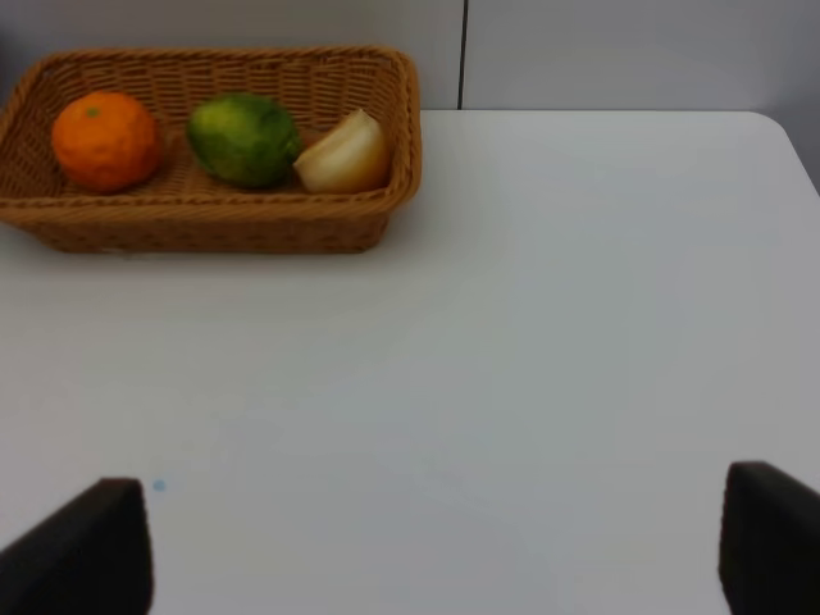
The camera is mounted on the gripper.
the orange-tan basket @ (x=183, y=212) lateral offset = left: 14.3 cm
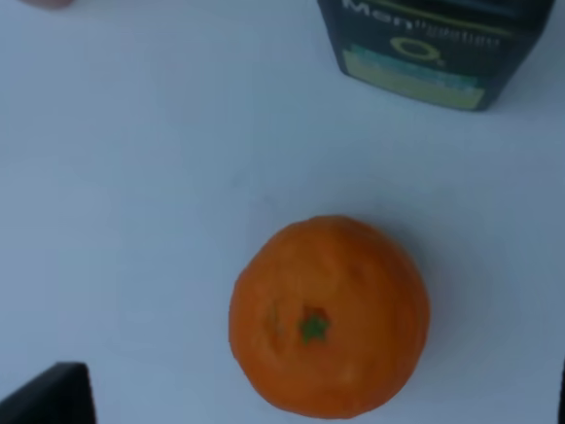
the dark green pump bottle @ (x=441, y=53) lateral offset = right: 3.6 cm
